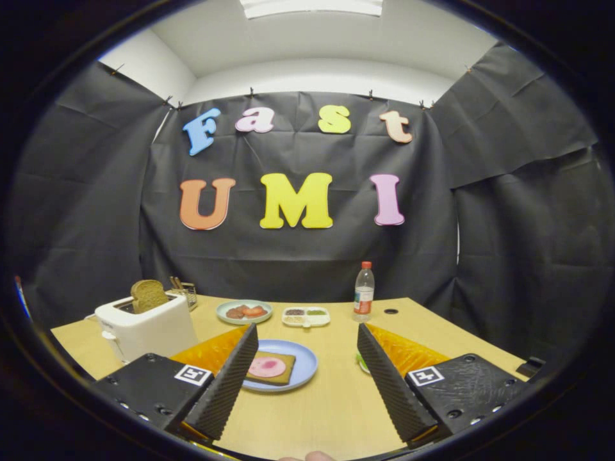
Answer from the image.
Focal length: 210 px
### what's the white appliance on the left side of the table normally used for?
toasting bread

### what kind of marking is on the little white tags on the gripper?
black and white square marker patterns

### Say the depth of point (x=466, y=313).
75.5 centimetres.

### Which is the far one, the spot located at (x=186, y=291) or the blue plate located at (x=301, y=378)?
The spot located at (x=186, y=291).

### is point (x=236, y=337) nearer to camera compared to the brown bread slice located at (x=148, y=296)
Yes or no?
Yes.

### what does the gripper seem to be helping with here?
it looks like it's being used to put together a sandwich.

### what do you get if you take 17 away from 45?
taking 17 away from 45 leaves 28.

